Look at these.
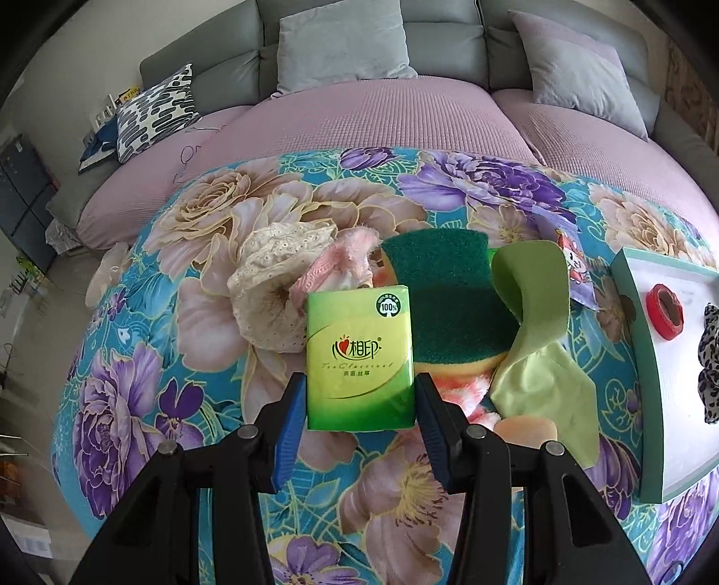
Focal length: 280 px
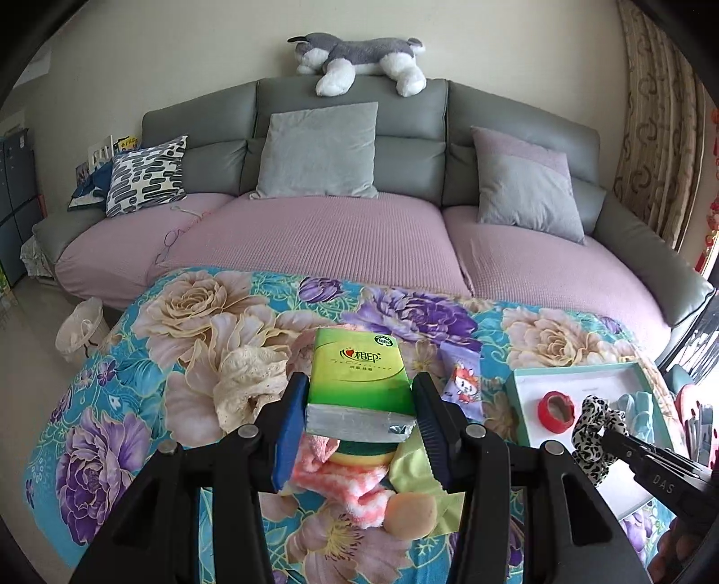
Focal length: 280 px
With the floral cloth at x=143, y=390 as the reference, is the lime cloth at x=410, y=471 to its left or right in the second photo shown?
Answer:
right
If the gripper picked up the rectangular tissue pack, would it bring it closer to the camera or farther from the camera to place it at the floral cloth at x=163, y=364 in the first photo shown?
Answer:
farther
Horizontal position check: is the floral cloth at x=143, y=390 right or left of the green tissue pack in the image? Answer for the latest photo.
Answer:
left
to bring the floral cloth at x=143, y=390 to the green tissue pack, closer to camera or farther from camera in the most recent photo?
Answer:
closer
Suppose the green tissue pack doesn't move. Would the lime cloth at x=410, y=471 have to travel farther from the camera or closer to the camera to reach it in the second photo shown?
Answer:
closer
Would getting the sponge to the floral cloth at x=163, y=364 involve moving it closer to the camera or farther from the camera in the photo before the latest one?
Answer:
farther
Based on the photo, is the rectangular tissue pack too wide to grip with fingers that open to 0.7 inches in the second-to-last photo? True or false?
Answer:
true
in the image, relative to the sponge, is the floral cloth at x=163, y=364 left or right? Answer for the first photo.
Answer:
left
